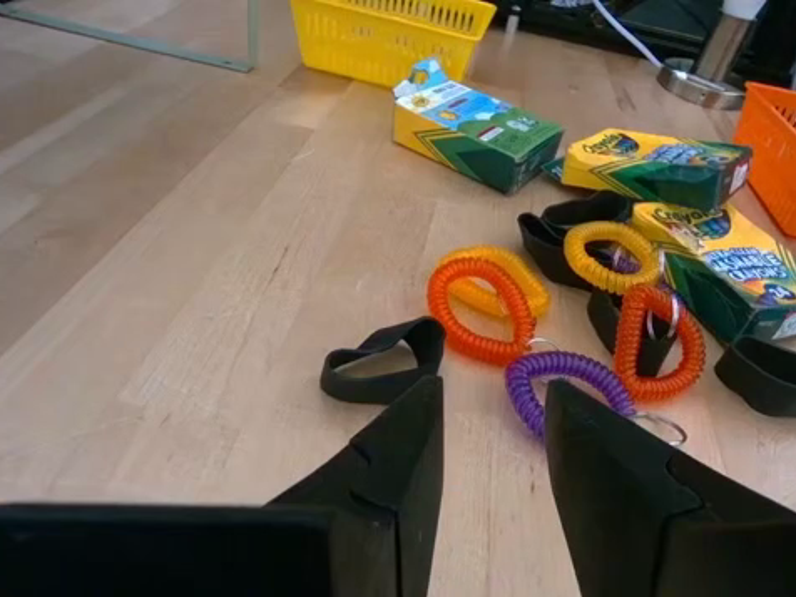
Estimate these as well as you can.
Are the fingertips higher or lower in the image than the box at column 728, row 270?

lower

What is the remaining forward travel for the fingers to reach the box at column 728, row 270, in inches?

approximately 8.5 inches

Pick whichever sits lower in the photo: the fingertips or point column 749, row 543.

point column 749, row 543

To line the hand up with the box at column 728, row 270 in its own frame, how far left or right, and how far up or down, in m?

right 0.163 metres, then down 0.035 metres

